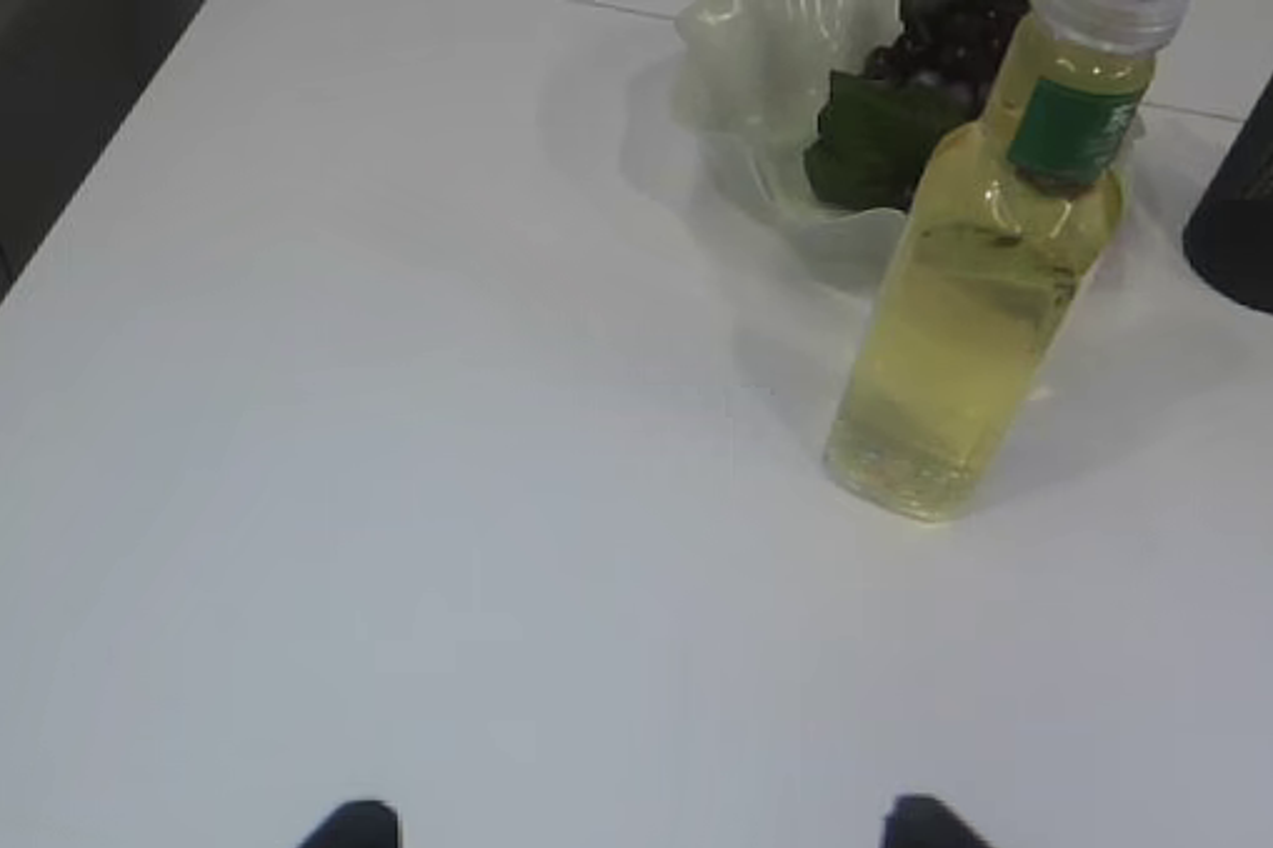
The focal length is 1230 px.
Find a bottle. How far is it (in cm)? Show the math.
Pixel: (1019, 211)
Opposite edges: (919, 196), (1080, 276)
Size in the image = sqrt((1080 - 919)^2 + (276 - 196)^2) = 180 px
Actual size ≈ 5.5 cm
Depth = focal length * actual size / size in the image = 1230 * 5.5 / 180 = 37.6 cm
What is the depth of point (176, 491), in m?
0.448
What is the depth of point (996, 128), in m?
0.371
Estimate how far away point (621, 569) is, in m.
0.445
